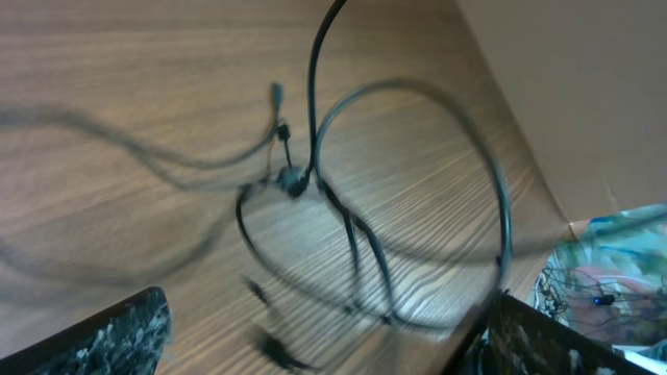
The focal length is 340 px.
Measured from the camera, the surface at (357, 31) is 542 millimetres away.
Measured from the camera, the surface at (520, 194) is 709 millimetres away.
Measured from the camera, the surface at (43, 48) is 280 millimetres away.
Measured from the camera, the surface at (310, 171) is 405 millimetres away.
